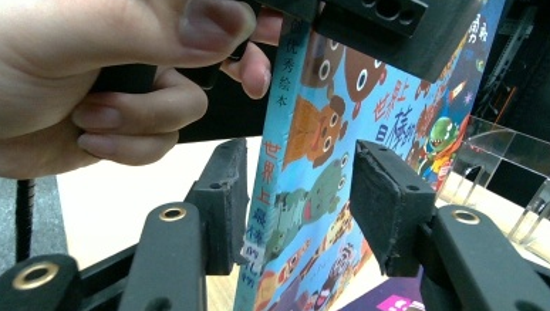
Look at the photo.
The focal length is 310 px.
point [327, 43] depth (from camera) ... 12 cm.
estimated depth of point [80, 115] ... 12 cm.
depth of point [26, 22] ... 8 cm.
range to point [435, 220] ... 7 cm.
